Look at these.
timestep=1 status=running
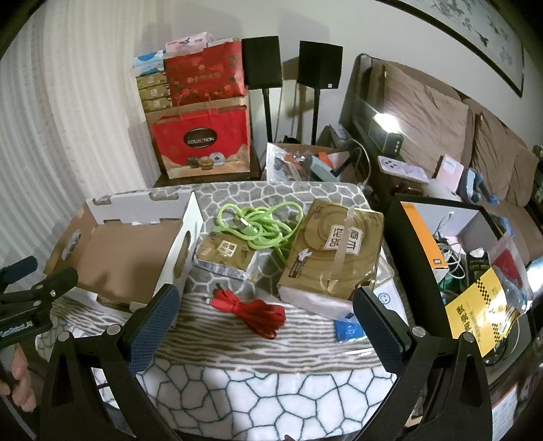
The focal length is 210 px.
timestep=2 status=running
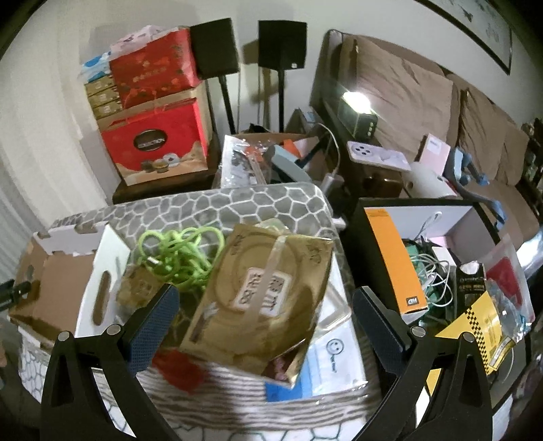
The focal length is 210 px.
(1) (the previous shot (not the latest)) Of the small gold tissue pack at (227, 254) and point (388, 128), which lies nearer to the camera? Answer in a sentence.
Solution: Of the small gold tissue pack at (227, 254) and point (388, 128), the lower depth value goes to the small gold tissue pack at (227, 254).
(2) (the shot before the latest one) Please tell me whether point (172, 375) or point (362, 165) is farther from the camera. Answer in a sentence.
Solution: Between point (172, 375) and point (362, 165), the one lying at greater depth is point (362, 165).
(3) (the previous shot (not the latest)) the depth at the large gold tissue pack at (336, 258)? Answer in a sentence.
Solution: Along the camera's viewing axis, the large gold tissue pack at (336, 258) is 19.5 cm out.
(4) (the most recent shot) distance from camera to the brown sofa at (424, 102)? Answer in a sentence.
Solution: The camera depth at the brown sofa at (424, 102) is 53.1 cm.
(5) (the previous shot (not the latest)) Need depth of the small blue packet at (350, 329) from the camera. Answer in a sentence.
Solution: From where the picture was taken, the small blue packet at (350, 329) is about 19.8 cm away.
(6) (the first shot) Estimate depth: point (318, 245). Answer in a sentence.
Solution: Point (318, 245) lies at roughly 21.6 cm from the camera.
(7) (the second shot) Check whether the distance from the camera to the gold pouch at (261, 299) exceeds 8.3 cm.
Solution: yes
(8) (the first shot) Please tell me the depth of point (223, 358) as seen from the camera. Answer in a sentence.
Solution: The camera is separated from point (223, 358) by 18.5 cm.
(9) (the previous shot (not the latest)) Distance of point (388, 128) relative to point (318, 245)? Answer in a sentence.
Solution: The vector from point (318, 245) to point (388, 128) has a length of 52.5 cm.
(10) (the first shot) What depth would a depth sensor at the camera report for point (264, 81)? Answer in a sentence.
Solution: Looking through the camera, point (264, 81) is about 65.6 cm away.
